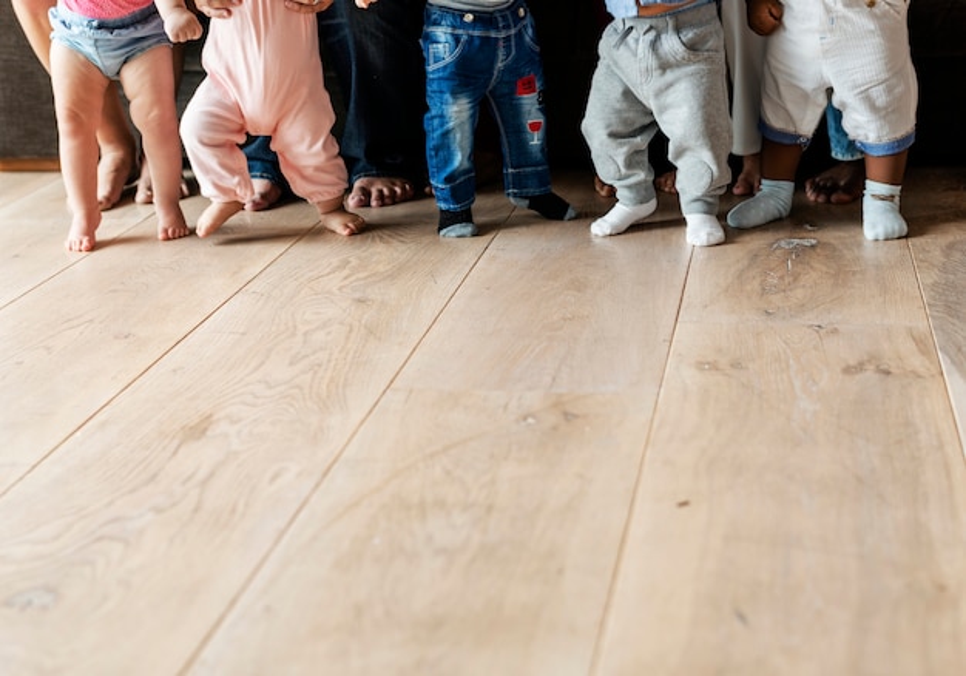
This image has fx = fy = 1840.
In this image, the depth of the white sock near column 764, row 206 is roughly 9.2 feet.
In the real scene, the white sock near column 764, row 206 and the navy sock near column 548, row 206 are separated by 1.1 feet, point to point.
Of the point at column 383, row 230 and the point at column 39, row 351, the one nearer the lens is the point at column 39, row 351.
